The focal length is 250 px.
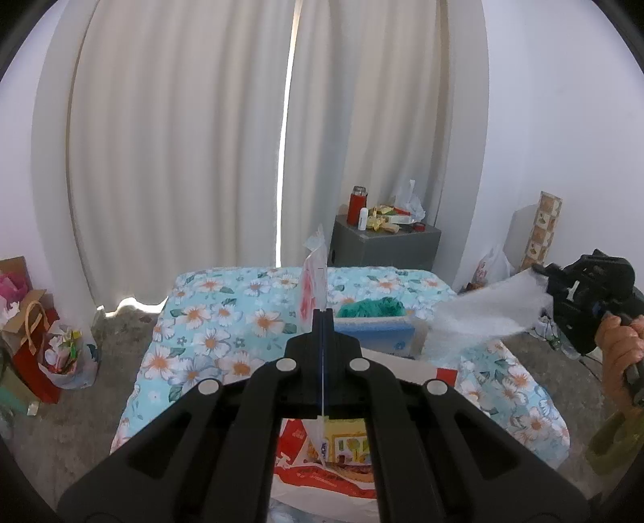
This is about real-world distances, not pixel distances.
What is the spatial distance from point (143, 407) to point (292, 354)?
267 millimetres

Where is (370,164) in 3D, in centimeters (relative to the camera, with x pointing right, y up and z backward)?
(26.4, 51.2, -130.6)

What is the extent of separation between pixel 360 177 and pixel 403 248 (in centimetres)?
46.8

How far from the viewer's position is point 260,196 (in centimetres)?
103.8

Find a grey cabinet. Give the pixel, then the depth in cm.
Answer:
[387, 245], 109.9 cm

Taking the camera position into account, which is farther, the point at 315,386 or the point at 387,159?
the point at 387,159

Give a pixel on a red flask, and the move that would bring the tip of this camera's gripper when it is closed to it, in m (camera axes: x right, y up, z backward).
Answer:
(357, 204), offset (0.165, 0.282, -1.032)

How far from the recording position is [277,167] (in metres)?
1.012

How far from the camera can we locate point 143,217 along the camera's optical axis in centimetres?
90.2

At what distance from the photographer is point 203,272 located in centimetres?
50.8

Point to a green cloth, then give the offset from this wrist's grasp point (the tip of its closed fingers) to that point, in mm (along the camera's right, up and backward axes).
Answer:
(372,307), offset (76, -44, -239)

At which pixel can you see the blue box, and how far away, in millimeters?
(375, 336), 292 millimeters

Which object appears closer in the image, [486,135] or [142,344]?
[142,344]

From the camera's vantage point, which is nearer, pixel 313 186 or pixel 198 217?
pixel 198 217

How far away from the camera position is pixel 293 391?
69 millimetres

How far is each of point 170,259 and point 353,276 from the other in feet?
3.084

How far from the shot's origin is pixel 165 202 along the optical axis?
3.022 feet

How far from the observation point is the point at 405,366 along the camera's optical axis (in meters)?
0.207

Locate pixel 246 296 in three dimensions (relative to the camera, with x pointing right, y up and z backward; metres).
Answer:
(-0.143, -0.075, -0.438)

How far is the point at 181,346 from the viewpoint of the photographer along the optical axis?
0.986ft

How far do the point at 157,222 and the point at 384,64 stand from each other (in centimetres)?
142.3

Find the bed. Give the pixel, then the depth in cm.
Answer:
(217, 317), 37.2 cm

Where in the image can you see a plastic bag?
[313, 282]
